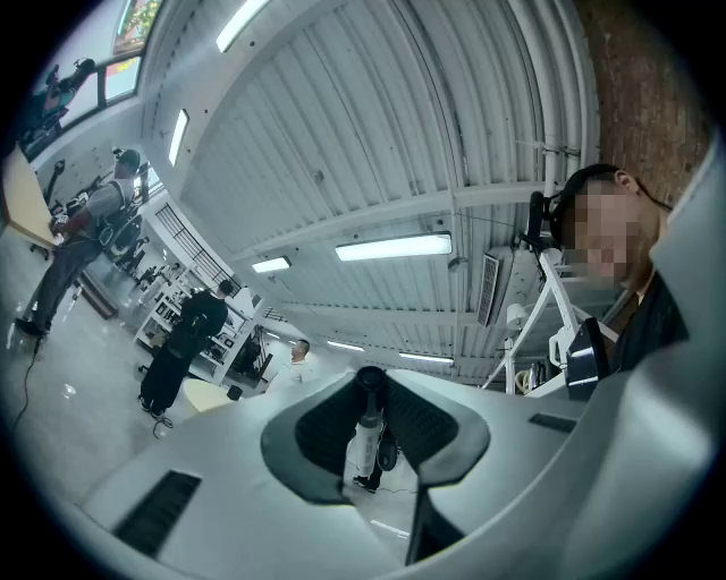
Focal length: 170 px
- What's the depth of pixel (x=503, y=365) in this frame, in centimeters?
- 125.6 cm
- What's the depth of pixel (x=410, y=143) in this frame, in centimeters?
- 111.7 cm
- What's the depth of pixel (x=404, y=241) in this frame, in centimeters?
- 144.2 cm
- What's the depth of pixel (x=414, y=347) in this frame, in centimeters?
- 412.6 cm
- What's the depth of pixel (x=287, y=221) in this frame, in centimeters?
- 221.1 cm
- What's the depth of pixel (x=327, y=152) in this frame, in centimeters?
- 135.8 cm
